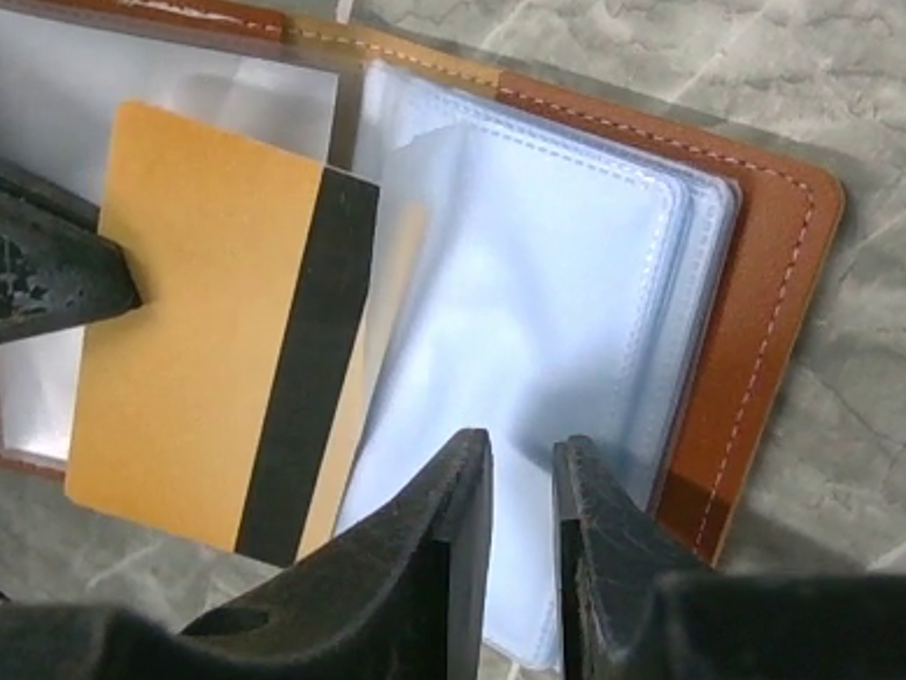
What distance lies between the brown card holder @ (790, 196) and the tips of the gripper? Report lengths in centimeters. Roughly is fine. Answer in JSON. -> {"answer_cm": 6}
